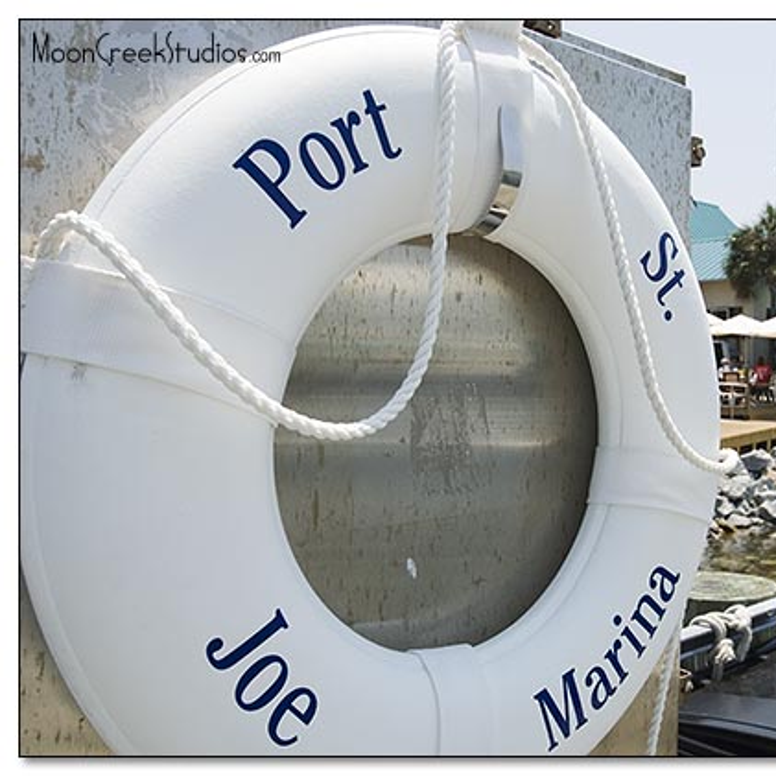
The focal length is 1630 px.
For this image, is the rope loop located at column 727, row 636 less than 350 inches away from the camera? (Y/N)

Y

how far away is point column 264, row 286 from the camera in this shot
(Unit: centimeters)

323.5 centimeters

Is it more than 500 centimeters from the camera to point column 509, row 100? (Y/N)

N

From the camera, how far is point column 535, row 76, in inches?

140.7 inches

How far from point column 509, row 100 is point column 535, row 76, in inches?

4.5 inches

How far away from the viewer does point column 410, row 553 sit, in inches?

145.9 inches

